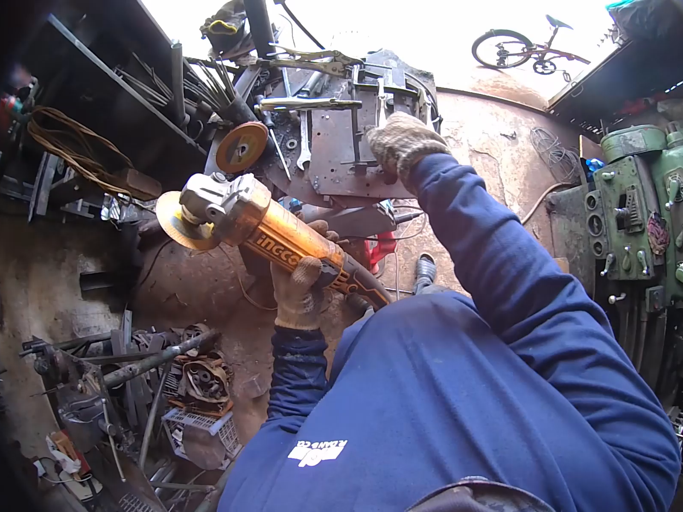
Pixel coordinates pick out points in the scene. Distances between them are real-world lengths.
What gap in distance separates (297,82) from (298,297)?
564 mm

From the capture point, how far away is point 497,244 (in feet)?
0.731

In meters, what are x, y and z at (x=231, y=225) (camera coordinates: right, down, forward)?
(-0.118, -0.033, 0.264)

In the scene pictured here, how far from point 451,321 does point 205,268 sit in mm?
1453

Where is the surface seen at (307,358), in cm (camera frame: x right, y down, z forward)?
(-5.1, 14.8, 35.8)

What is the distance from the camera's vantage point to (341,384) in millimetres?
292

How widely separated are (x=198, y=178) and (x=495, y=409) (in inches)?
14.42

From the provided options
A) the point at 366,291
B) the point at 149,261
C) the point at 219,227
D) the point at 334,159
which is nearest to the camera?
the point at 219,227

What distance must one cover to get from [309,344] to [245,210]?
0.210 m

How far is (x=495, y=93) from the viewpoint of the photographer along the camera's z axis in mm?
1380

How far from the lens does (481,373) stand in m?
0.196

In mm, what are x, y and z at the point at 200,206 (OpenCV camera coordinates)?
(-153, -53, 249)

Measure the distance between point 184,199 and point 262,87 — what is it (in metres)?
0.528

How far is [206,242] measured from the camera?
10.90 inches

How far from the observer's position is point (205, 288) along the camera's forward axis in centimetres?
137.9

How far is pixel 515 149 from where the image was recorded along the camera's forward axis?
52.72 inches

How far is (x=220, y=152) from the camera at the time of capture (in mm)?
409

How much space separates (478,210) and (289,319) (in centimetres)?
27.6

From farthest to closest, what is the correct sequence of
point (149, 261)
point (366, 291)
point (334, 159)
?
point (149, 261)
point (334, 159)
point (366, 291)

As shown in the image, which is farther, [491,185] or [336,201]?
[491,185]

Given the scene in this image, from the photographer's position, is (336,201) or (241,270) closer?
(336,201)

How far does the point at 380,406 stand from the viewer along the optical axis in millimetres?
227
